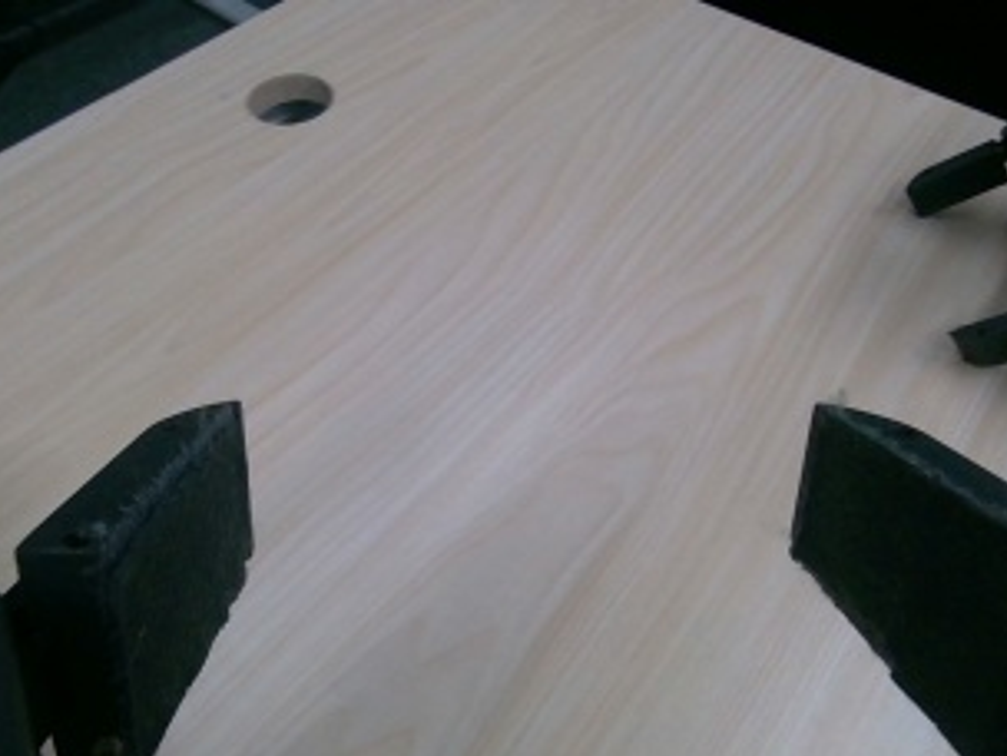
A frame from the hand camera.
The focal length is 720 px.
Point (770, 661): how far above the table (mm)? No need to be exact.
Relative to the table, the height of point (770, 661) is 0 millimetres.
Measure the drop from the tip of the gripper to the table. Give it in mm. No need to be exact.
The tool tip's height over the table is 154 millimetres.
